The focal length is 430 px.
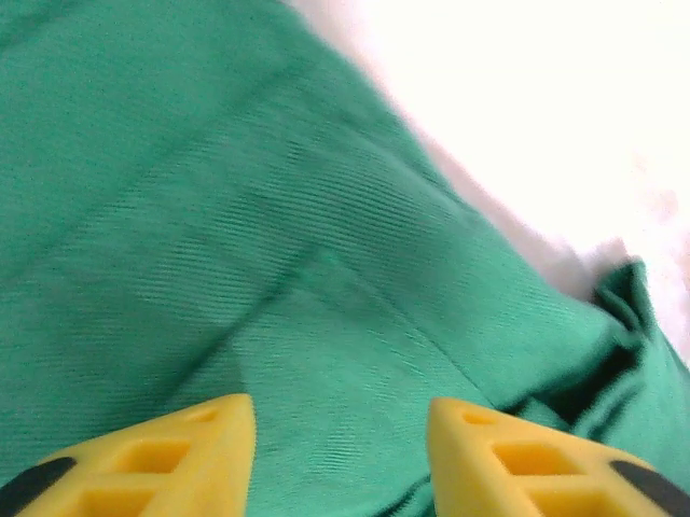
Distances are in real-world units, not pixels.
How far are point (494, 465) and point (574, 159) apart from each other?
17.2 centimetres

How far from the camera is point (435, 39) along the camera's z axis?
0.499 feet

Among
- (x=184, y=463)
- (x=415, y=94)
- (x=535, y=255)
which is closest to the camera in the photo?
(x=184, y=463)

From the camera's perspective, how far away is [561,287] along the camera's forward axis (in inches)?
7.80

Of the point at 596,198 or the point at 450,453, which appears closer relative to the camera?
the point at 450,453

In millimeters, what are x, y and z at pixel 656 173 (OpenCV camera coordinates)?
(169, -47, 222)

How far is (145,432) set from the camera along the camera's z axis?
7.3 cm

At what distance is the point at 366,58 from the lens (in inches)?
5.55

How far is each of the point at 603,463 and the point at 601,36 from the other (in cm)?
20.1

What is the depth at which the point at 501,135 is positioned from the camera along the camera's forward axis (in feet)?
0.561

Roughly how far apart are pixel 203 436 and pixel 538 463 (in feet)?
0.189

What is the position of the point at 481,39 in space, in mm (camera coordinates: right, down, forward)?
(55, -85, 161)

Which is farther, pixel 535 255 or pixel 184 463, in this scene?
pixel 535 255

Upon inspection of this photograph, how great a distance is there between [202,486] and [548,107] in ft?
0.626

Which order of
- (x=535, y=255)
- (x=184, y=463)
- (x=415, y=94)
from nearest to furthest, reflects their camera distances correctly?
(x=184, y=463) → (x=415, y=94) → (x=535, y=255)

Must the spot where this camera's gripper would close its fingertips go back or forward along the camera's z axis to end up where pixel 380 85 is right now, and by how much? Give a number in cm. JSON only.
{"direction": "forward", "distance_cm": 5.1}

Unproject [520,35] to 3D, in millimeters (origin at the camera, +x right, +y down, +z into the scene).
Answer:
(74, -92, 170)

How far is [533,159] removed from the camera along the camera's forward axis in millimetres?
181

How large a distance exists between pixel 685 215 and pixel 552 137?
0.121 meters

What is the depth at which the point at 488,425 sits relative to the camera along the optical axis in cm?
7.6

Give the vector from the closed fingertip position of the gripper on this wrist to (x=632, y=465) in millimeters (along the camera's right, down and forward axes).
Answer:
(44, -3, -30)

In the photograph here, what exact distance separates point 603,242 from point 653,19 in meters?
0.112

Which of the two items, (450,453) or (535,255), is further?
(535,255)

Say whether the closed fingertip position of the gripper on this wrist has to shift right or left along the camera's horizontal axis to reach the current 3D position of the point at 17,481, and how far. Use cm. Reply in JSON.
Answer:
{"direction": "left", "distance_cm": 4.6}

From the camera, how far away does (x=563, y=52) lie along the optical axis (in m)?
0.181

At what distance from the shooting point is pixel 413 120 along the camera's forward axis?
152 mm

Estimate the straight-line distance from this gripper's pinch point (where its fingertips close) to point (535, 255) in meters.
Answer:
0.134
